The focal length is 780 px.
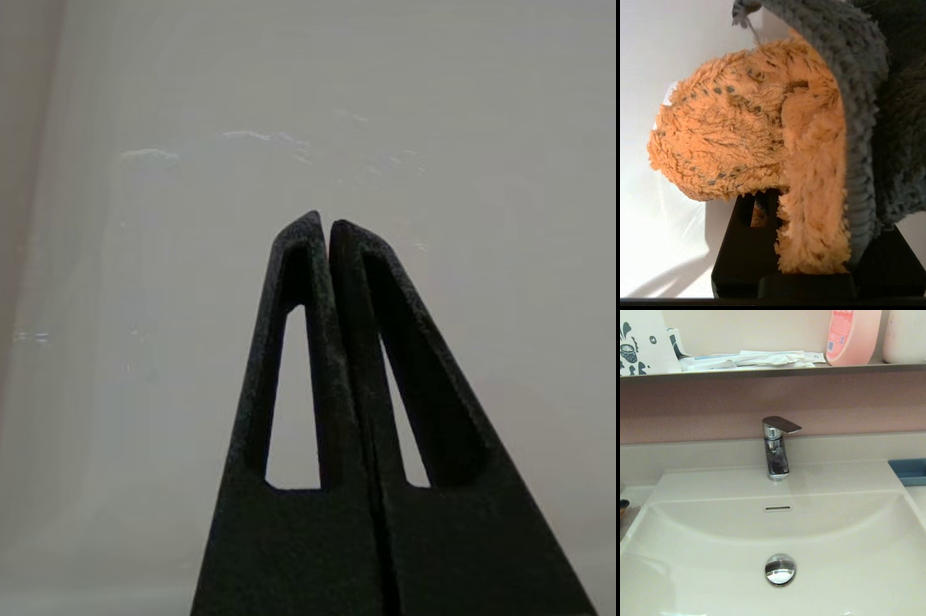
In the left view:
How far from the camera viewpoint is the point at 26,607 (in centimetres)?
17.5

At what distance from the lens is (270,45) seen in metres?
0.291

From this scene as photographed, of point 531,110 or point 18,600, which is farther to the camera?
point 531,110

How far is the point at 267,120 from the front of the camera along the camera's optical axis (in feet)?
0.880

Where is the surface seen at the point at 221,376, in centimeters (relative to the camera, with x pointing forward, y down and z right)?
(21.2, 1.9, -2.4)

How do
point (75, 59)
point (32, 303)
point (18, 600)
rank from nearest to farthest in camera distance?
point (18, 600) → point (32, 303) → point (75, 59)

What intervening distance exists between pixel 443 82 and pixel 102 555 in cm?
19.4

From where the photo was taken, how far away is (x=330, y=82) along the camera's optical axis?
0.913 ft

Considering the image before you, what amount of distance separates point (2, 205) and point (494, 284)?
0.468 feet

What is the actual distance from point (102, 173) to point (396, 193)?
97mm

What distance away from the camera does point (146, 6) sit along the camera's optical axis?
1.006 ft

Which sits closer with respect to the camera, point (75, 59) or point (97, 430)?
point (97, 430)

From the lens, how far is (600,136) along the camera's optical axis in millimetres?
262

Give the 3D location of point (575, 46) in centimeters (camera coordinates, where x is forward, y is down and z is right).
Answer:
(28.8, -9.7, 9.9)

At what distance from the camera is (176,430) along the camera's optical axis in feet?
0.664

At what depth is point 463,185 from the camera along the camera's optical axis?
250 mm

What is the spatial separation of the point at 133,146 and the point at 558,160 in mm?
142

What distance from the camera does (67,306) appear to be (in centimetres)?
22.5

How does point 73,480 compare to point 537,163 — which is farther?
point 537,163

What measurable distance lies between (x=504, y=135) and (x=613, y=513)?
0.130m

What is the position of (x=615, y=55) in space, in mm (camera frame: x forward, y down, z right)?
(285, -93, 112)

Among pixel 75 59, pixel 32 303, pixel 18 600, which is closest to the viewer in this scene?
pixel 18 600

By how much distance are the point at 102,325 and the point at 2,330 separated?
0.090ft
